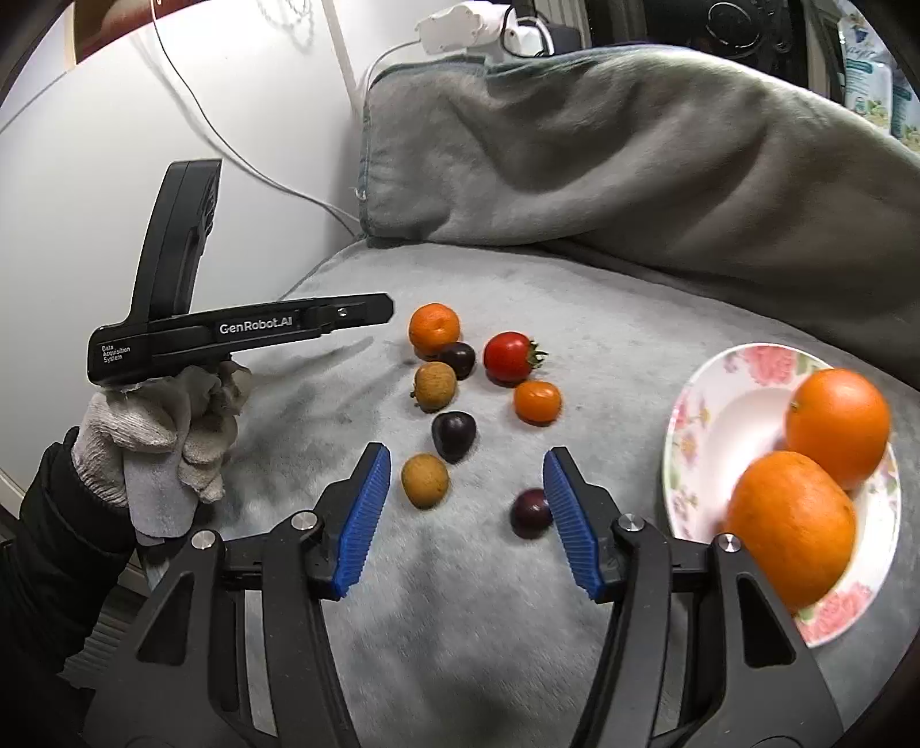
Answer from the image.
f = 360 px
Is the breadth of the orange tomato at (538,401) smaller than 5 cm? Reply YES or NO. Answer: YES.
Guess how far the floral plate is from the lens. Give it in cm. Answer: Approx. 15.8 cm.
How far does the red tomato at (509,357) lie from the point of view of this shot? Give it in cm. Answer: Approx. 21.4 cm.
Please determine how far apart the floral plate at (726,416) and the orange tomato at (538,401) are. Give it in cm. Answer: Approx. 11.3 cm.
how far away is the orange tomato at (538,401) from the camera in this shot
Give it in cm. Answer: Approx. 19.3 cm.
